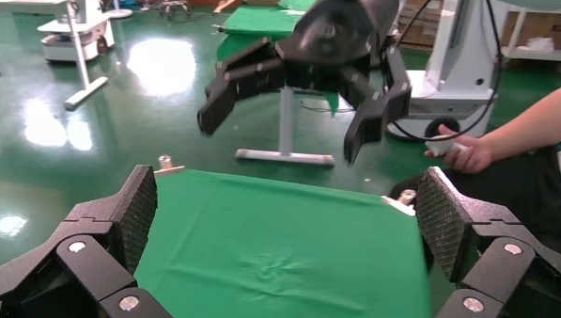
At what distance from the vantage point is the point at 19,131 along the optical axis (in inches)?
102.12

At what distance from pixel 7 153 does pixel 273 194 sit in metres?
2.22

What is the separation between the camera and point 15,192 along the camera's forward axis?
209.5cm

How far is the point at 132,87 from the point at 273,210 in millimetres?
2728

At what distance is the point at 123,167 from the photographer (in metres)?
2.33

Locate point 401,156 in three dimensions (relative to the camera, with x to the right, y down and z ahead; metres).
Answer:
(0.729, -0.014, 2.507)

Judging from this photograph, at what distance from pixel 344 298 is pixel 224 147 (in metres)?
1.95

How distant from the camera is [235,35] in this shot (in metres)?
1.96

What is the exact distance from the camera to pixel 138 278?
26.51 inches

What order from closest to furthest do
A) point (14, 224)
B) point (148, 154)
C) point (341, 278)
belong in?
1. point (341, 278)
2. point (14, 224)
3. point (148, 154)

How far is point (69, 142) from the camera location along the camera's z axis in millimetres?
2512

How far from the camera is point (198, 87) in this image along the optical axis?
328.0 cm

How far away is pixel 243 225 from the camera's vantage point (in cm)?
79.8

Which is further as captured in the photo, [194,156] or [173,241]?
[194,156]

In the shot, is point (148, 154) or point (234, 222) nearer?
point (234, 222)

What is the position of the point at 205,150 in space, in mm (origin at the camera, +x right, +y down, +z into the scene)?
(-465, -55, 2504)

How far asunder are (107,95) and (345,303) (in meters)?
2.91

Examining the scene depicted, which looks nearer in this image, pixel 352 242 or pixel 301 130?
pixel 352 242

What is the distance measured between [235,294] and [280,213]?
0.714ft

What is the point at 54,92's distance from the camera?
10.141 feet

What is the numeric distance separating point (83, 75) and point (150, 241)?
273.8 centimetres

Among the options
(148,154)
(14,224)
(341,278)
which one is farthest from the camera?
(148,154)

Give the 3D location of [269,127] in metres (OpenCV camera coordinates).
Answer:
(-0.080, -0.213, 2.768)
